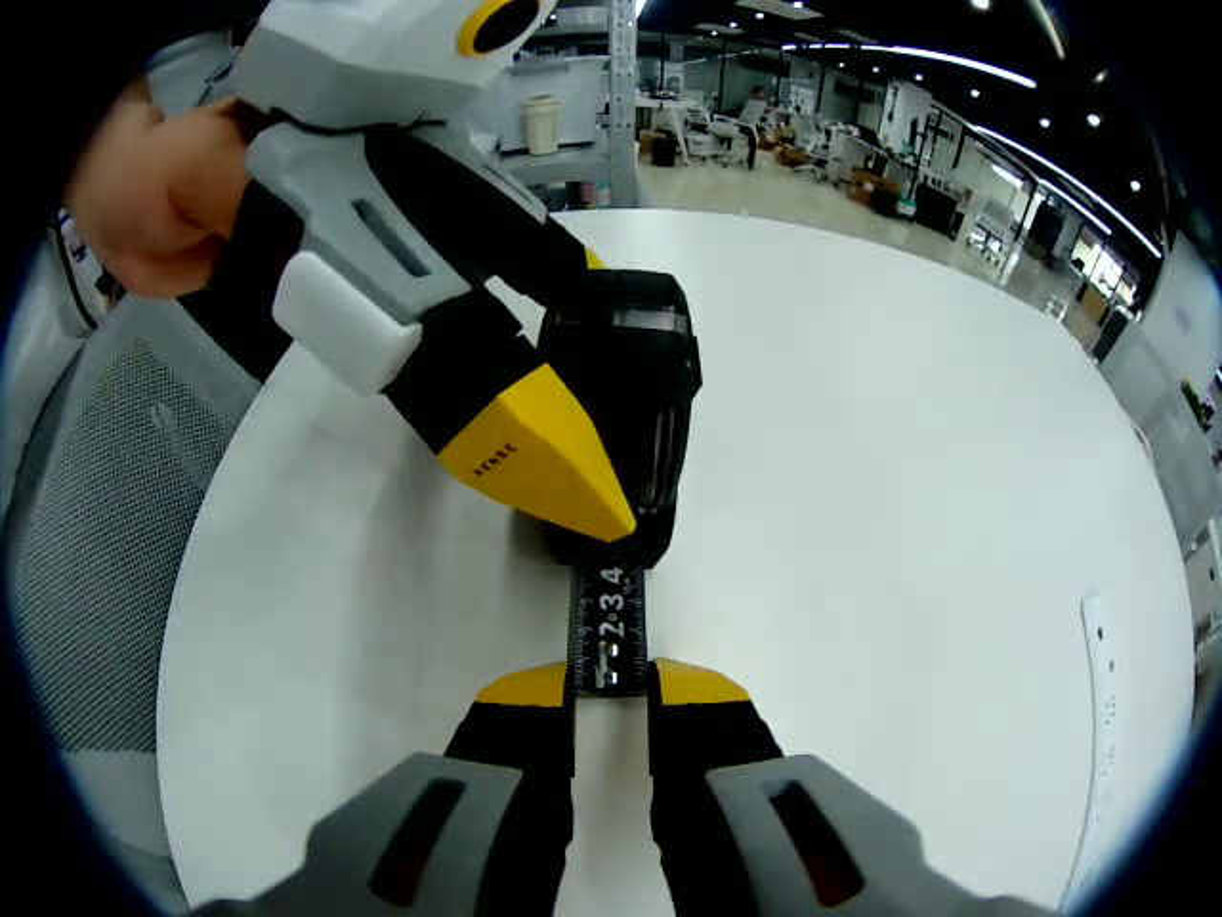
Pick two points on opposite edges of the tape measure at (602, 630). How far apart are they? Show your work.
Real size ≈ 2.3 cm
Edges: (569, 630), (644, 630)
Size in pixels = 644 − 569 = 75 px
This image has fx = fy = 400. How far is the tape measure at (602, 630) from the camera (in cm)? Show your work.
Distance from the camera = focal length × real size ÷ size in pixels = 400 × 2.3 ÷ 75 = 12.3 cm
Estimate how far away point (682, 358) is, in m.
0.101
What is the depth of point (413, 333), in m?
0.066
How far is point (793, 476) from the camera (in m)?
0.172
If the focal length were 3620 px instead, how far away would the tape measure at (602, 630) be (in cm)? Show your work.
Distance from the camera = focal length × real size ÷ size in pixels = 3620 × 2.3 ÷ 75 = 111.0 cm
